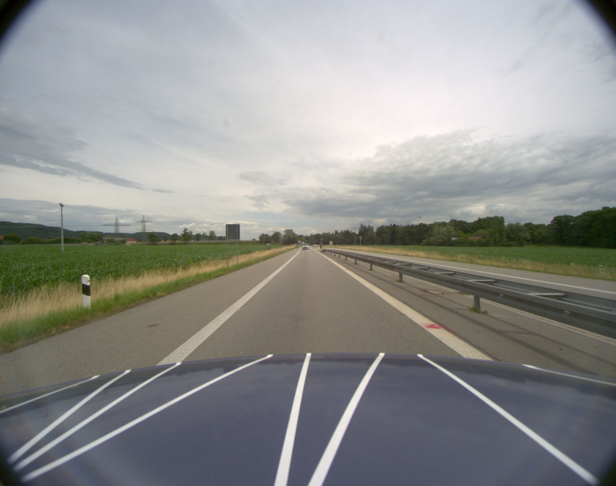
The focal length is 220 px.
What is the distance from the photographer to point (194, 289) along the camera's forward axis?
28.3 feet

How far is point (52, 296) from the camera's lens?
1106 cm

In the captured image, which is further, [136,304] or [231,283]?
[231,283]

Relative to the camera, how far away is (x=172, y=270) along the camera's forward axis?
21.4 metres

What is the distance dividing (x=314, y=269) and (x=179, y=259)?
81.5 ft

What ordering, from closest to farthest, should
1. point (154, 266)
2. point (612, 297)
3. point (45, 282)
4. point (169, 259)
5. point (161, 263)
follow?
point (612, 297) → point (45, 282) → point (154, 266) → point (161, 263) → point (169, 259)

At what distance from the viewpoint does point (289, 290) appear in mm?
7877

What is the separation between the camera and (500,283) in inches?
368

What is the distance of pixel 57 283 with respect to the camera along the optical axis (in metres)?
14.4

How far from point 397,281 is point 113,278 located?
19235 mm

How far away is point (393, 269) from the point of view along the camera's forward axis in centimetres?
861

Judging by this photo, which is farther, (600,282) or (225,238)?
(225,238)

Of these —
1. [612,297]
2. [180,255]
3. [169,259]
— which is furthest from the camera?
[180,255]

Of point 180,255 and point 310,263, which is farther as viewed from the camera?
point 180,255

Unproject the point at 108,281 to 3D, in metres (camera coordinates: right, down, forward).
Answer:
(-16.15, 2.86, 17.39)

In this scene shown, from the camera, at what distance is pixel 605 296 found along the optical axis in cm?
702

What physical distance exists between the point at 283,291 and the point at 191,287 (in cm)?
391

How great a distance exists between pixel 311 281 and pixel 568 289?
9.73 m

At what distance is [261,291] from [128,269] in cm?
2063

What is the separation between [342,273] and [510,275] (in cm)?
881

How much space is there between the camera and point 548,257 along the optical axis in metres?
41.1

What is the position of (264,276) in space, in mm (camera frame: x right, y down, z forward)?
(-2366, 1669, 11563)

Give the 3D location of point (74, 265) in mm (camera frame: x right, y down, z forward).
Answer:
(-23630, 2040, 21738)
